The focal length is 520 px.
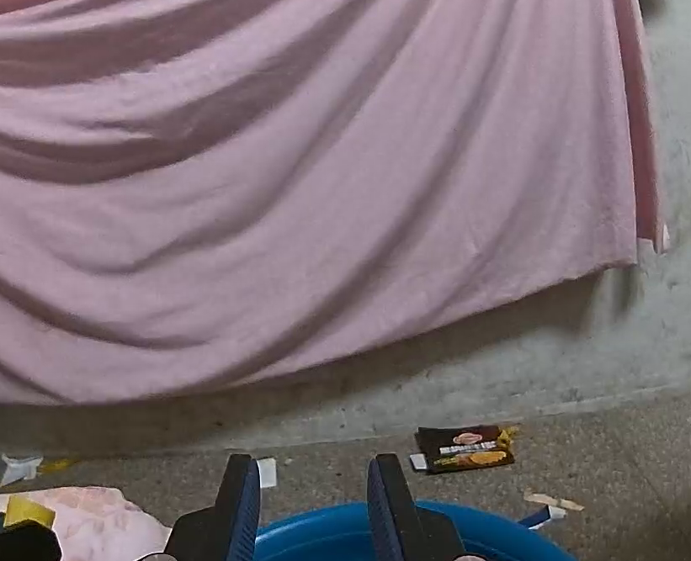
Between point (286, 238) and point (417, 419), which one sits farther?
point (417, 419)

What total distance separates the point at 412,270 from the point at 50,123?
30.46 inches

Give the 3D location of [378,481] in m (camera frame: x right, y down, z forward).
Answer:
(0.008, 0.043, 0.105)

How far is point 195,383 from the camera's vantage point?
0.984 m

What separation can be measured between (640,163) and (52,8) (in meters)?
1.188

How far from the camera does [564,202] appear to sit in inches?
36.30

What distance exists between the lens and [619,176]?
885 millimetres

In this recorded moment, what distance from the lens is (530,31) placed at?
0.849m

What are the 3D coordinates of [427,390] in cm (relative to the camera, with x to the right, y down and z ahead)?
(18.4, 24.0, 111.7)

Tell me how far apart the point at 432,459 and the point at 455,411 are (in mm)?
140

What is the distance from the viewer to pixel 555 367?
43.48 inches

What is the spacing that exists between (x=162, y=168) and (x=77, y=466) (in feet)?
2.568

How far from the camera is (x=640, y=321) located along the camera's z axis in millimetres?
1073

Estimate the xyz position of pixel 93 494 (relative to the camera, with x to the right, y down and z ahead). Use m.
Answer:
(-0.176, 0.148, 0.308)

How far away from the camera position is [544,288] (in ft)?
3.198

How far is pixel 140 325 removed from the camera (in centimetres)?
95.9

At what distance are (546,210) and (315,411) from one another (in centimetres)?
65.4

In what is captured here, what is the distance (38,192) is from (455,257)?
2.772 ft

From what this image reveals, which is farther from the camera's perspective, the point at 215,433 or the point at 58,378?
the point at 215,433

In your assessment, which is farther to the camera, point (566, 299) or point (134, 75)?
point (566, 299)

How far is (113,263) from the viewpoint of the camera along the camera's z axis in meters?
0.952
